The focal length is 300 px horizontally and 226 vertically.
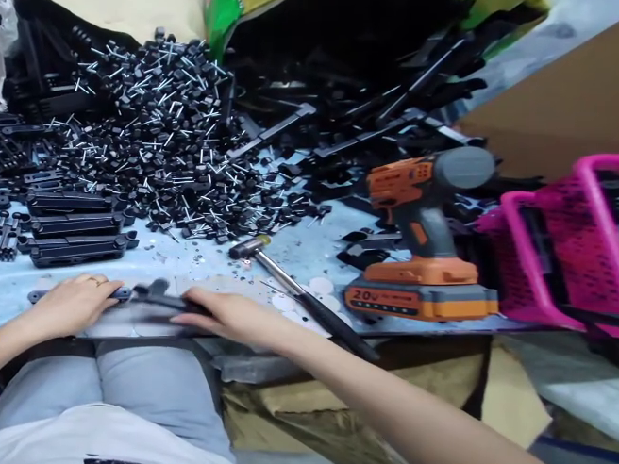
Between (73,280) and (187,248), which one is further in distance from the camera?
(187,248)

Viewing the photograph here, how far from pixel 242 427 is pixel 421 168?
94.4 centimetres

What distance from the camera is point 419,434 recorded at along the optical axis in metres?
0.334

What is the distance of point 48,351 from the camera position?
1.071 feet

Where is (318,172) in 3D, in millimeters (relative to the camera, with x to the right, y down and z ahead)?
(13, -127, 617)

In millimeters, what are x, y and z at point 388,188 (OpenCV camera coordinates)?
(80, -67, 507)

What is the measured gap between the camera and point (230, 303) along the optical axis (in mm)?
342

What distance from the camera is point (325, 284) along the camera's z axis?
550 millimetres

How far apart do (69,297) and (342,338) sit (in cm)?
36.6

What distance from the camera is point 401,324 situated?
0.580 metres

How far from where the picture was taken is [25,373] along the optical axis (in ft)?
0.901

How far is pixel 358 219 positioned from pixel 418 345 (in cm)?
36.1

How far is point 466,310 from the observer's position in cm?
47.9

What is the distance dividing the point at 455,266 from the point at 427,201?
0.099m

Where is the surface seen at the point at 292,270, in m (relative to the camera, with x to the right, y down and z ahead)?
(-0.015, 0.074, 0.533)

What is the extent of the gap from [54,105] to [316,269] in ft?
1.841

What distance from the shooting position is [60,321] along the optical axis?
23.3 cm

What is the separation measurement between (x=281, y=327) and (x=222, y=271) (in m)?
0.162

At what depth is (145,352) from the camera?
36.4 centimetres
